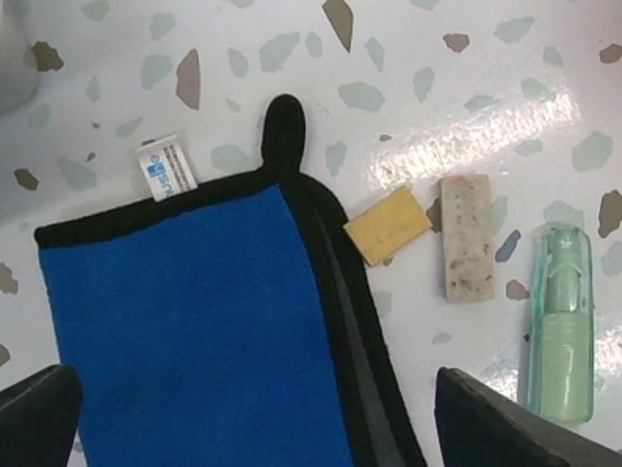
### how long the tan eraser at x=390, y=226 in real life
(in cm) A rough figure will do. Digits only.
3

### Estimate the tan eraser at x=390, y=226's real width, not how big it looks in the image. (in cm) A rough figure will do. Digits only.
2

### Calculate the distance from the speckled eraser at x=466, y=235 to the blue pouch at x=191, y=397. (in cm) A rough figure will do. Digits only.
14

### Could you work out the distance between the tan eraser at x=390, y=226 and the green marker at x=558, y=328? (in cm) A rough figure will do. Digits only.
8

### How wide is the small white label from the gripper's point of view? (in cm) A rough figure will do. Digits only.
2

